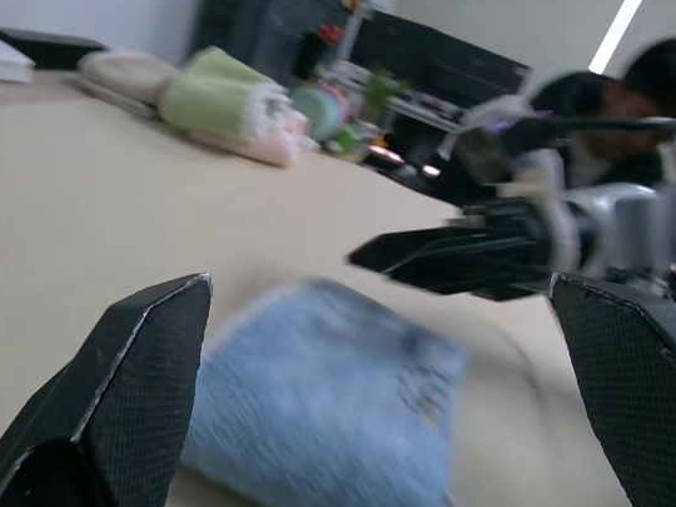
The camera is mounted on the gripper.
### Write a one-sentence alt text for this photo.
A robot gripper's view of a folded blue cloth on a pale tabletop, with another robot arm reaching in from the right.

### From where this photo was taken, how far away is the person at (674, 95)? Use a full sentence.
The distance from the camera to the person at (674, 95) is 88.1 centimetres.

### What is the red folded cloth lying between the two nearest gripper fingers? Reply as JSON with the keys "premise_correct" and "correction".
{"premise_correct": false, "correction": "The folded cloth between the nearest gripper fingers is light blue, not red."}

### Compute the depth of the towel at (336, 408) in camera coordinates. Use a full sentence.
The towel at (336, 408) appears at a camera distance of 19.6 centimetres.

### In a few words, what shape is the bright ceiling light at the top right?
A long, straight strip

### The spot at pixel (520, 174) is how far from the camera? Use a full sentence.
In this image, the depth of the spot at pixel (520, 174) is roughly 30.1 centimetres.

